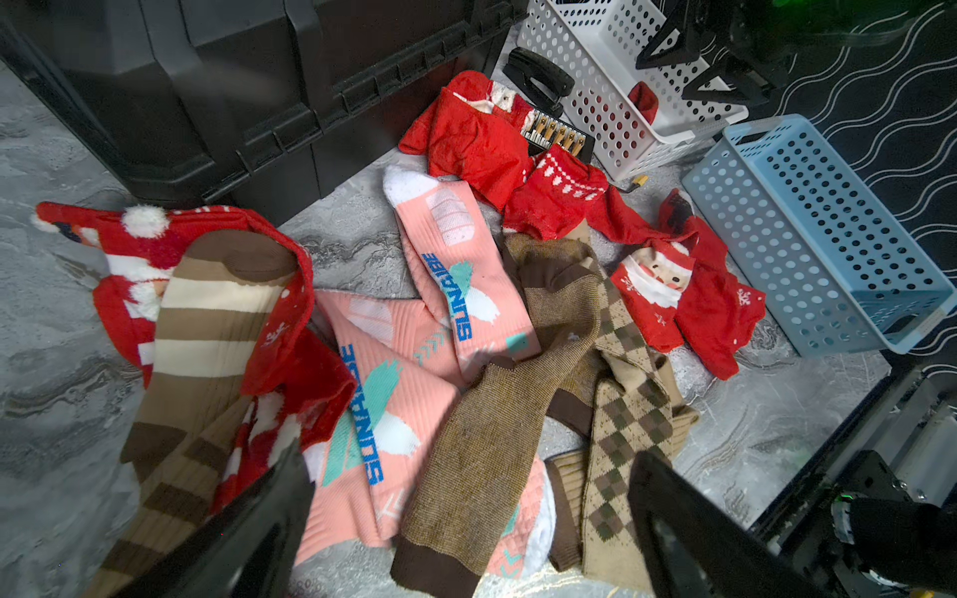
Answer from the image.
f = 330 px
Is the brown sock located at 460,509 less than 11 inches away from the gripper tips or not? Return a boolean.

True

